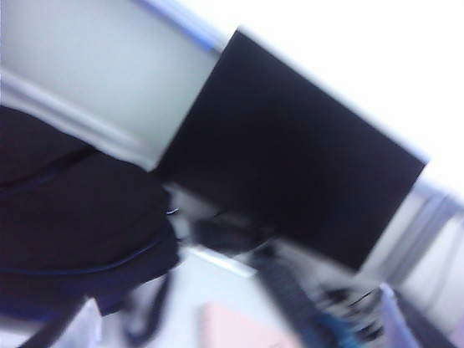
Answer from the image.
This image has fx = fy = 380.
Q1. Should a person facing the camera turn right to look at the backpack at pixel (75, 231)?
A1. yes

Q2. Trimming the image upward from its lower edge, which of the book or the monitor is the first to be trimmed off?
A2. the book

